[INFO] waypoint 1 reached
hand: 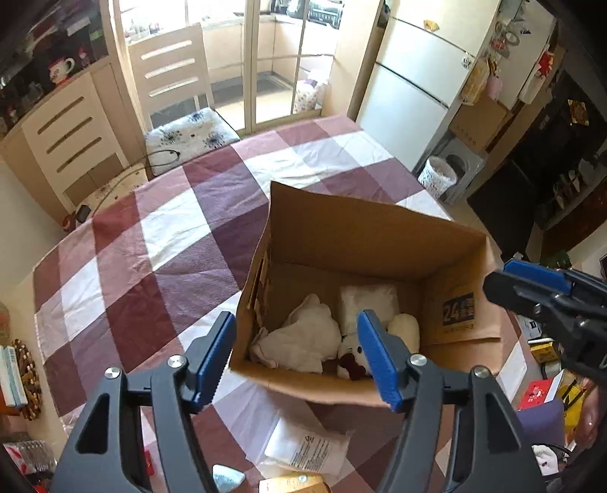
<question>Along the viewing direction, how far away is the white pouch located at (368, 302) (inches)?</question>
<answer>10.7 inches.</answer>
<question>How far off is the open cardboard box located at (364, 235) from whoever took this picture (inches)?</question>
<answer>8.7 inches.</answer>
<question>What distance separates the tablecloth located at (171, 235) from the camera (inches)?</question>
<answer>12.6 inches.</answer>
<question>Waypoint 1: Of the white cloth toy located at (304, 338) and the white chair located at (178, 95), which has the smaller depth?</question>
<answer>The white cloth toy.</answer>
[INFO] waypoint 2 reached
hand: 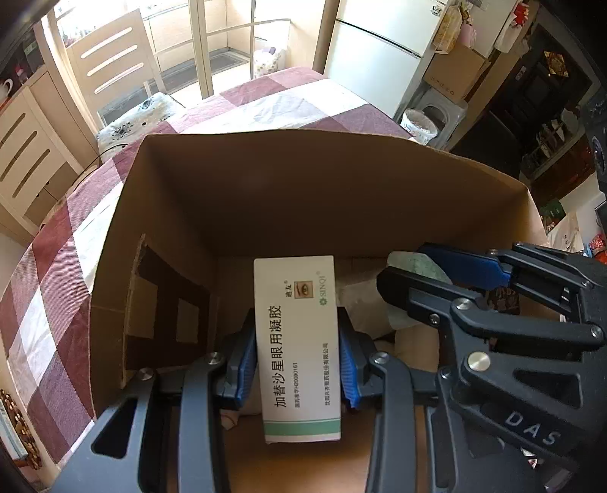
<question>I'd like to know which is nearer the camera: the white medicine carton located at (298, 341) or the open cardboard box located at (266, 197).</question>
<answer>The white medicine carton.</answer>
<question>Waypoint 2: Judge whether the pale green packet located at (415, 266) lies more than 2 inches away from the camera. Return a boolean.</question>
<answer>True</answer>
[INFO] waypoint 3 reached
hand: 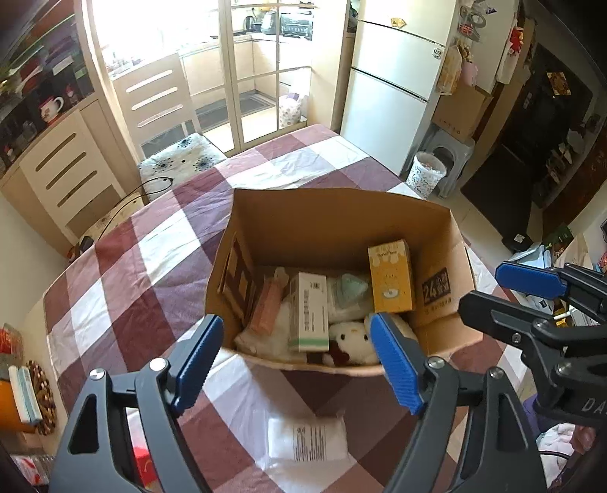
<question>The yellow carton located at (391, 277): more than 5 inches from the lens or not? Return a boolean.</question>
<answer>True</answer>
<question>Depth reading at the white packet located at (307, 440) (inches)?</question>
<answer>8.1 inches.</answer>
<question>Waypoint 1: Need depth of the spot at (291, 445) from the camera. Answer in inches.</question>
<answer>8.0 inches.</answer>
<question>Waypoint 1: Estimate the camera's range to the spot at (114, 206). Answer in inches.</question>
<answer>13.0 inches.</answer>
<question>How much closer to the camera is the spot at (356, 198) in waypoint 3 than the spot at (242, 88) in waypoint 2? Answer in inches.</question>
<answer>4.5 inches.</answer>
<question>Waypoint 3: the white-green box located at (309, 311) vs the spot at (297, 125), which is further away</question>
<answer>The spot at (297, 125).</answer>
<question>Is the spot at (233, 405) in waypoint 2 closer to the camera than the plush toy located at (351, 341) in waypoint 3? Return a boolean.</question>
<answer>True</answer>
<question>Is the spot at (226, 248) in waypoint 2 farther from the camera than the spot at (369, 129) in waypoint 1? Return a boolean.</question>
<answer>False</answer>
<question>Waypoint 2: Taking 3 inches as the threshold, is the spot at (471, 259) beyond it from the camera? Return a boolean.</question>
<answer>True</answer>
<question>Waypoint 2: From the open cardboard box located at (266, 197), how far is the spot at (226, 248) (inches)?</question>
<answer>3.4 inches.</answer>
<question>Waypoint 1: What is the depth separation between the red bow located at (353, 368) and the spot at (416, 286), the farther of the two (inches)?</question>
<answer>3.3 inches.</answer>
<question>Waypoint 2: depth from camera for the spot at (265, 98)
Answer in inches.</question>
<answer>12.7 inches.</answer>
